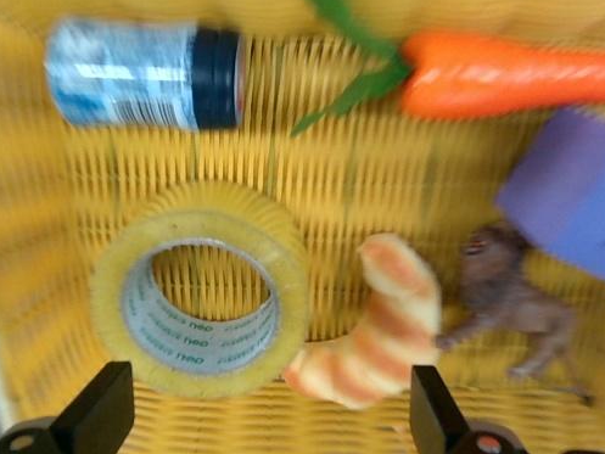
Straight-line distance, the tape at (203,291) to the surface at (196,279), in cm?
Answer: Around 0.9 centimeters, point to point.
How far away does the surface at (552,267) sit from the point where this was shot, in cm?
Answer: Roughly 27.9 centimeters from the viewpoint.
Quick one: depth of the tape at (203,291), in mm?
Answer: It's roughly 295 millimeters from the lens.
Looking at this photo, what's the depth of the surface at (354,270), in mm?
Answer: The camera is 288 millimeters from the surface at (354,270).
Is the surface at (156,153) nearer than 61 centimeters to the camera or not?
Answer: yes
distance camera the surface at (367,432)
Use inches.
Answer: 11.7 inches from the camera.
